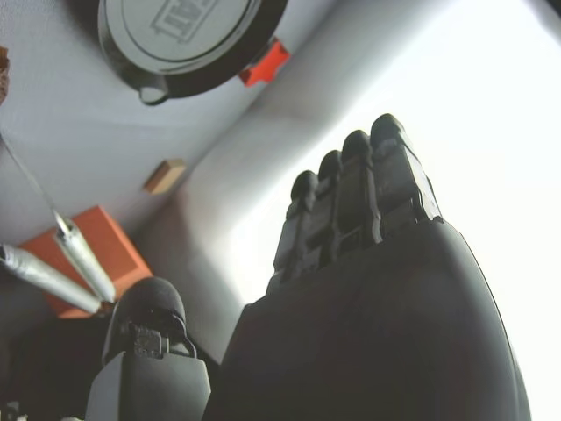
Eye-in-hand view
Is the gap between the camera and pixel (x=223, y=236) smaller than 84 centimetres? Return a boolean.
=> true
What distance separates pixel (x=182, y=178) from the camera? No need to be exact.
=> I'd say 44 centimetres.
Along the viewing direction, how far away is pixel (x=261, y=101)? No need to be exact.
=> Somewhere near 39 centimetres.
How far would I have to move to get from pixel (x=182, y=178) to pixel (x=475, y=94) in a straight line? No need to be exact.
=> roughly 40 centimetres
